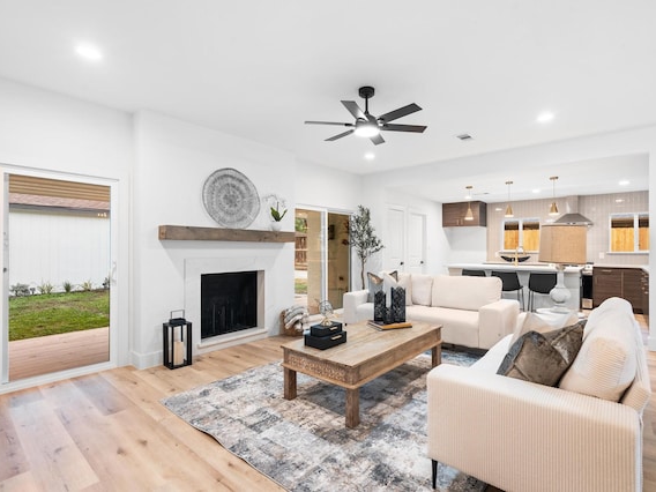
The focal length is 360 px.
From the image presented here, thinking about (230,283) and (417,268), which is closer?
(230,283)

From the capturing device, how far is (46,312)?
3788 millimetres

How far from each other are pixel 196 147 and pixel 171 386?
261 cm

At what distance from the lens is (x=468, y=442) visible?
5.45 feet

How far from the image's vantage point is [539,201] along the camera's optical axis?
8.40 metres

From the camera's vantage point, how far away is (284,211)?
5158 millimetres

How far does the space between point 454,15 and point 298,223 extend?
4159 millimetres

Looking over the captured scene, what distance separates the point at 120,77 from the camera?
3.12 m

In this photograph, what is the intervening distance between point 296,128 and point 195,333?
106 inches

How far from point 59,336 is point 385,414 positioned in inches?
163

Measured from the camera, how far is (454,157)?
5.59 meters

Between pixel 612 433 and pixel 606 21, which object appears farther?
pixel 606 21

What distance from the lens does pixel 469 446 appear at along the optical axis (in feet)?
5.44

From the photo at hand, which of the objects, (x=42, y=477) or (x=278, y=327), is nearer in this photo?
(x=42, y=477)

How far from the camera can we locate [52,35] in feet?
8.28

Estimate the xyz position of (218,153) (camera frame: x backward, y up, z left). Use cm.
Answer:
(-445, 115, 134)

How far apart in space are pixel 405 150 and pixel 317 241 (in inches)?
84.2

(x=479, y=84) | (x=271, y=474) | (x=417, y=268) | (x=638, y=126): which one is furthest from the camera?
(x=417, y=268)

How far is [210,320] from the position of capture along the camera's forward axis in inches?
181

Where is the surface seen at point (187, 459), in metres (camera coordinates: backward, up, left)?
(-2.14, -1.26, 0.83)

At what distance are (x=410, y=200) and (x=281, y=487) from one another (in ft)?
22.3

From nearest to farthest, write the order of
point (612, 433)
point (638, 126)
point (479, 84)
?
point (612, 433), point (479, 84), point (638, 126)

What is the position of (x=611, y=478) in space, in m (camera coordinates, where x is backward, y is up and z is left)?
(-1.31, -0.87, -1.07)
